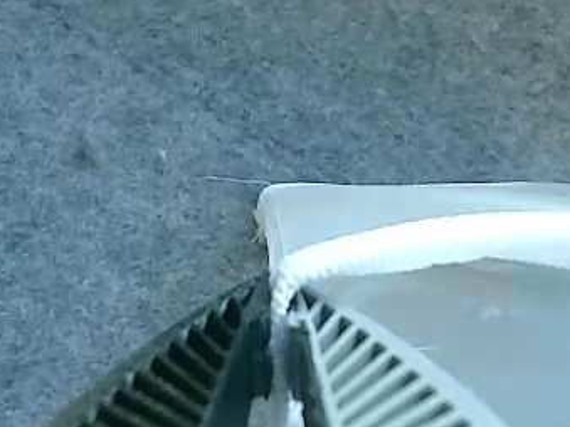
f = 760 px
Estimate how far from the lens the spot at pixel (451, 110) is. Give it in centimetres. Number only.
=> 34
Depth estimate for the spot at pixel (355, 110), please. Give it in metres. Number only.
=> 0.33
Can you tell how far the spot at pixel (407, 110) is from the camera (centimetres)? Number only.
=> 34
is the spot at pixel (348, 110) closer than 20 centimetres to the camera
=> No.
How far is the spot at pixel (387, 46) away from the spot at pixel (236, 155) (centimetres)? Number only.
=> 9
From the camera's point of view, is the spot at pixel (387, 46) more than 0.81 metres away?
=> No.
